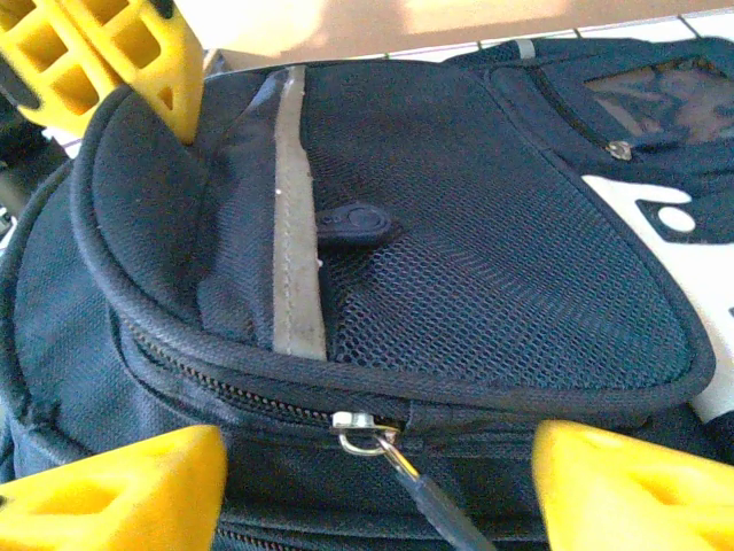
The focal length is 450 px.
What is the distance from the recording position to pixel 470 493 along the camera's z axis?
0.096 metres

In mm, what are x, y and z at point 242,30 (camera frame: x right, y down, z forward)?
(-156, -314, 565)

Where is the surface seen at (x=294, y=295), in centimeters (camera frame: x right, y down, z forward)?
(-1.5, 0.3, 9.3)

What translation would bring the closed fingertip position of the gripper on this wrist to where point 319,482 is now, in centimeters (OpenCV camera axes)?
(-1.2, 0.7, 0.0)

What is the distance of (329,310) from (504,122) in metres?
0.150

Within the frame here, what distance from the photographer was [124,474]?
7.0 cm

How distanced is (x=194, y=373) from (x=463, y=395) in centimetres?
5.1

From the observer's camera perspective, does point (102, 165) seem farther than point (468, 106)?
No

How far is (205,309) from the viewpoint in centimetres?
9.0

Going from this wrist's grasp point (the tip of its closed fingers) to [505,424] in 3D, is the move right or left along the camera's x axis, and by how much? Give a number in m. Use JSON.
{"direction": "right", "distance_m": 0.026}

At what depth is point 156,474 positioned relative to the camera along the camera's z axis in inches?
2.75

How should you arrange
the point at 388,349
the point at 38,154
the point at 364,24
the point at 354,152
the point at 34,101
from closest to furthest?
the point at 388,349, the point at 34,101, the point at 354,152, the point at 38,154, the point at 364,24

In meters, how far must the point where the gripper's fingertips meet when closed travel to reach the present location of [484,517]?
0.029

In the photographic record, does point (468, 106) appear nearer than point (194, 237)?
No

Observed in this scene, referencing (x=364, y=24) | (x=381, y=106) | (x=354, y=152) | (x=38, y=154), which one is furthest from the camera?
(x=364, y=24)

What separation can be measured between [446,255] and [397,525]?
0.207ft

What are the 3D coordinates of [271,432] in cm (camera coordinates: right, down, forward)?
(-1.9, 3.0, 9.0)

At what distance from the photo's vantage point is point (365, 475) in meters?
0.092

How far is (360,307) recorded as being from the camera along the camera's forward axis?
3.83 inches

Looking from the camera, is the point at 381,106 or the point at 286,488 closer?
the point at 286,488

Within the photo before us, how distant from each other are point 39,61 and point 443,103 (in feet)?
0.500

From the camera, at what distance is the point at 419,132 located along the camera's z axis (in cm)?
18.4

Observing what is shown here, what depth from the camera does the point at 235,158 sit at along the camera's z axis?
0.455ft

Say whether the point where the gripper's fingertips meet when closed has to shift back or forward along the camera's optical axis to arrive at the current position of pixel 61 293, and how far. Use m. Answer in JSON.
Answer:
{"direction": "forward", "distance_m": 0.025}

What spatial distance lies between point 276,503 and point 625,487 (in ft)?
0.215

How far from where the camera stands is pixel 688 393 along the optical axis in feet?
0.315
